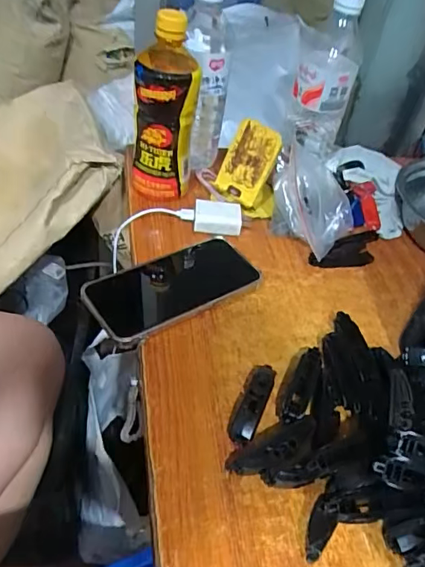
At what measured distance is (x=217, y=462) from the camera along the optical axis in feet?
1.169

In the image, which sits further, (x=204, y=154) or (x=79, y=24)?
(x=79, y=24)

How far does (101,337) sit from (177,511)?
1.319 feet

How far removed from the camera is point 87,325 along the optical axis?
30.47 inches

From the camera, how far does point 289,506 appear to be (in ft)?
1.110

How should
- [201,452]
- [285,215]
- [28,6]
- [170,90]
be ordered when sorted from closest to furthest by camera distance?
[201,452] → [170,90] → [285,215] → [28,6]

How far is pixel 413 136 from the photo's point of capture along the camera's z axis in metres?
1.475

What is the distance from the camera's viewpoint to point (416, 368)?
16.10 inches

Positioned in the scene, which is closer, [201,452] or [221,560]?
[221,560]

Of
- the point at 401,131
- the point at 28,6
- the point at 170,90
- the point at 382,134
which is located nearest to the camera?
the point at 170,90

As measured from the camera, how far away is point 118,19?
1.236 m

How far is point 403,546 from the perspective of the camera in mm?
298

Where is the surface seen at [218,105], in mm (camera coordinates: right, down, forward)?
(7, -218, 598)

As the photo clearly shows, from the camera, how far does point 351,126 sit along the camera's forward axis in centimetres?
186.2

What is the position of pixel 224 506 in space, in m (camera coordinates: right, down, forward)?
(0.009, 0.157, 0.333)

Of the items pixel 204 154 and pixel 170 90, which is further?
pixel 204 154

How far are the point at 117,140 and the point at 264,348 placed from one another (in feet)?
1.981

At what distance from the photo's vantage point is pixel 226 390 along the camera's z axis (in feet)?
1.327

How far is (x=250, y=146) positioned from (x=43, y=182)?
339mm

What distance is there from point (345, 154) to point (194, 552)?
1.800 feet

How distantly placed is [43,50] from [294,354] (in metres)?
1.078

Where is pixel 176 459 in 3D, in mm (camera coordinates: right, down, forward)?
(-27, 133, 358)

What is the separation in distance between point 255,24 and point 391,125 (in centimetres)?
87.0
